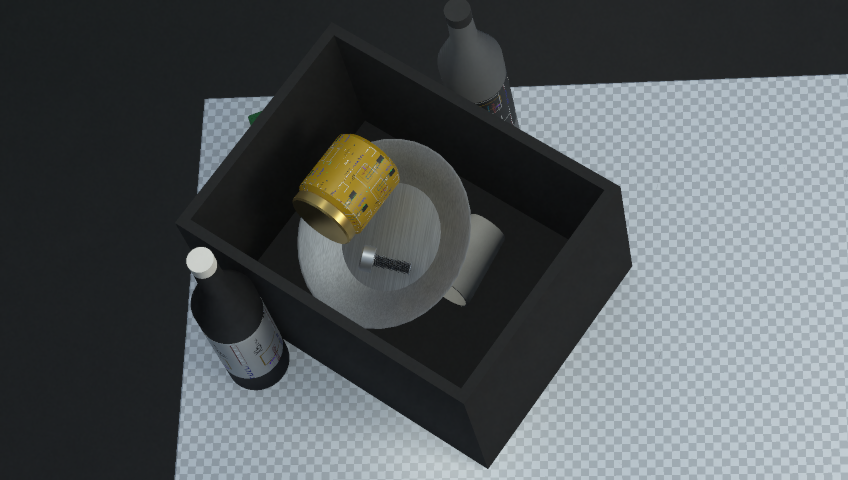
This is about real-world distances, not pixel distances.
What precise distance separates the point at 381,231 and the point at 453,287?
106 millimetres

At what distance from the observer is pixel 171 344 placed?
3.52 metres

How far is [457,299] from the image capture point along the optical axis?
106.15 inches

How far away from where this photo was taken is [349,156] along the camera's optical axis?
8.435ft

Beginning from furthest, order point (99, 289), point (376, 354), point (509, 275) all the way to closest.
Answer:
point (99, 289) → point (509, 275) → point (376, 354)

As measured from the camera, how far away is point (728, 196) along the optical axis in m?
2.71

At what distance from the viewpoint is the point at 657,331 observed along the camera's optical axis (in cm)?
265.4

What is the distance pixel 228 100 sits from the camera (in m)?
2.86

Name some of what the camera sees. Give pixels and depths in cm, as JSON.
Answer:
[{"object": "bottle", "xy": [236, 323], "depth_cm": 252.2}, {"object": "plate", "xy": [398, 232], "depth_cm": 263.2}]

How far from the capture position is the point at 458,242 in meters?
2.58

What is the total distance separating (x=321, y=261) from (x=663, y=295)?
1.322 feet

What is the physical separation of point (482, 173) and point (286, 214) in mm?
248

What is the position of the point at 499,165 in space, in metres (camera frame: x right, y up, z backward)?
(0.088, 0.087, -2.644)

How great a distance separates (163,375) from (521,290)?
96.7 centimetres

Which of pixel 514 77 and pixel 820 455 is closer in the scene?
pixel 820 455

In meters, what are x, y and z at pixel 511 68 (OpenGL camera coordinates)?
(0.140, 0.274, -3.633)

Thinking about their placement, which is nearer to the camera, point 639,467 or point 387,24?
point 639,467

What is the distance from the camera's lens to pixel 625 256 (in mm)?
2647
